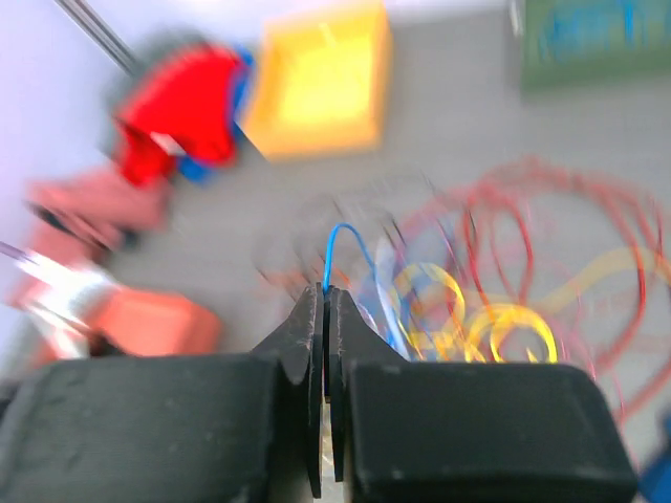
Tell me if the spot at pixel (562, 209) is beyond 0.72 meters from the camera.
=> nope
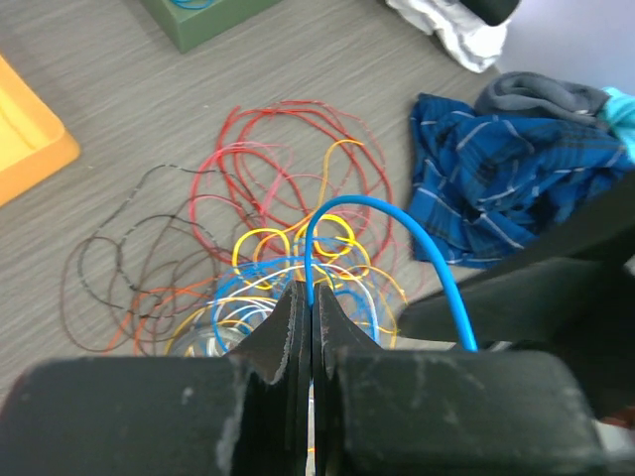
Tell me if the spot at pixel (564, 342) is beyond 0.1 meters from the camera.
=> yep
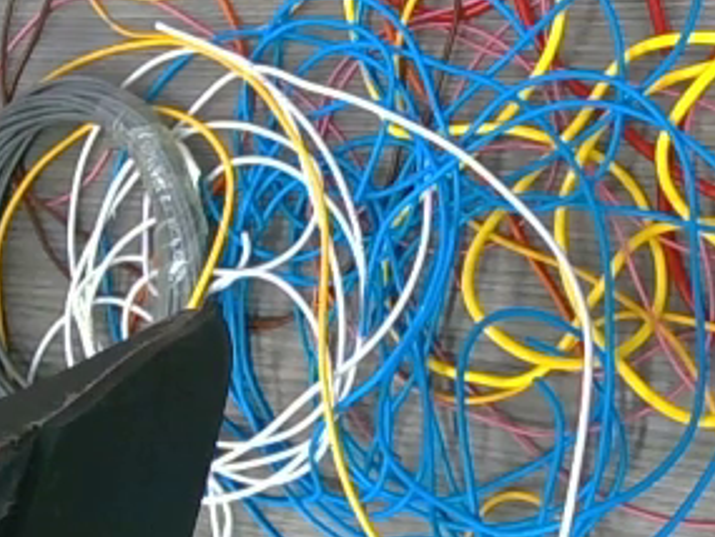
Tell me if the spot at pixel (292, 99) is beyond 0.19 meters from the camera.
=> yep
